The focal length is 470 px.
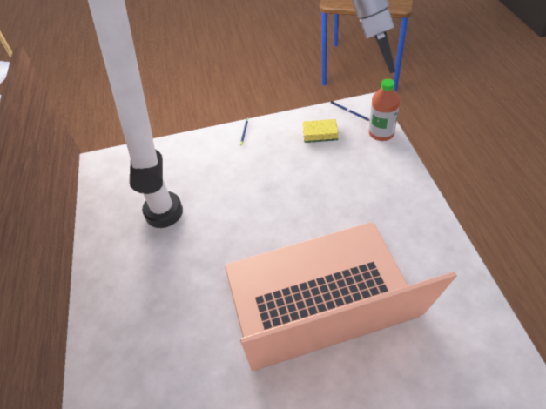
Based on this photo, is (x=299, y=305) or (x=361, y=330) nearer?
(x=361, y=330)

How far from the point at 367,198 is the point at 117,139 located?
65.99 inches

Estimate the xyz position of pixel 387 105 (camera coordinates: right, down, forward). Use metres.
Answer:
(0.285, -0.245, 1.154)

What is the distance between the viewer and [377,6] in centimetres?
84.0

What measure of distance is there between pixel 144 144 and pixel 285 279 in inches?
15.87

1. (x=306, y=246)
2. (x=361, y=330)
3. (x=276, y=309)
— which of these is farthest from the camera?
(x=306, y=246)

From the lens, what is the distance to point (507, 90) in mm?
2413

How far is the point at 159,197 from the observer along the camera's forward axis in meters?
1.068

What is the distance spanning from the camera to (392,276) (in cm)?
98.4

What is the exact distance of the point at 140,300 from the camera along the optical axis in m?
1.009

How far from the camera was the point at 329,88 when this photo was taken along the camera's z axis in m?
2.539

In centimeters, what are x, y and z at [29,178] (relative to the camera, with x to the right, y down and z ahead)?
(-48.9, -5.2, 94.5)

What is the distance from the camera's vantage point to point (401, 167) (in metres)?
1.183

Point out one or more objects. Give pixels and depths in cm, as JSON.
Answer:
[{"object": "laptop", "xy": [320, 289], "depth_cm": 97.7}, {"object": "bottle", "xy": [384, 112], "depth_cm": 116.9}, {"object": "sponge", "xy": [320, 130], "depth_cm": 125.0}]

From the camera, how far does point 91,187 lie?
122.5 centimetres

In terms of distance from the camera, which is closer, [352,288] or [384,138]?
[352,288]

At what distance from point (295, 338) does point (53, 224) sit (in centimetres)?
59.4

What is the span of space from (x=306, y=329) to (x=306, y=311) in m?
0.204
